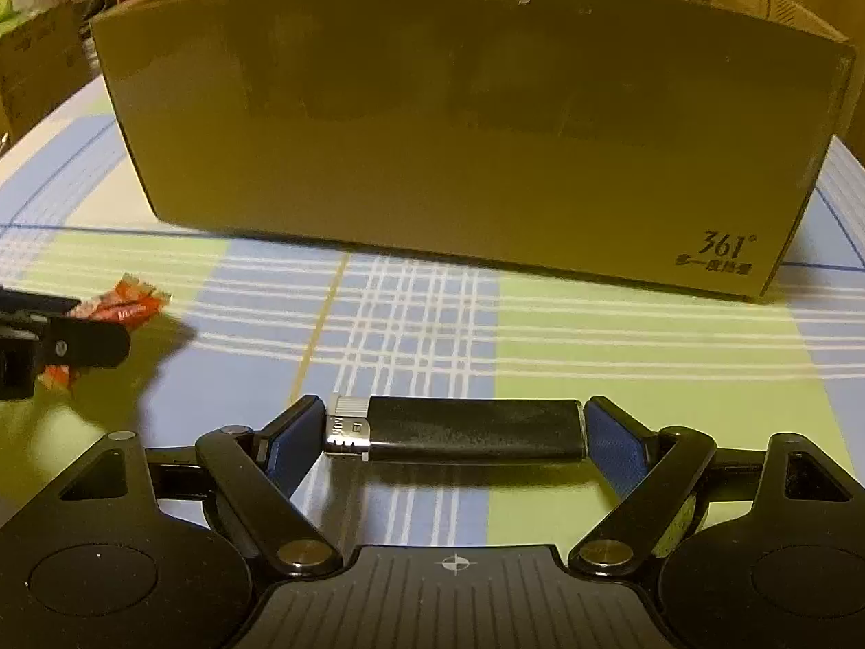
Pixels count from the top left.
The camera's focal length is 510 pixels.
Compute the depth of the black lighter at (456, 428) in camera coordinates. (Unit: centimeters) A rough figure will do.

13 cm

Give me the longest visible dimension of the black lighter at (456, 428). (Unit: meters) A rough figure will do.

0.07 m

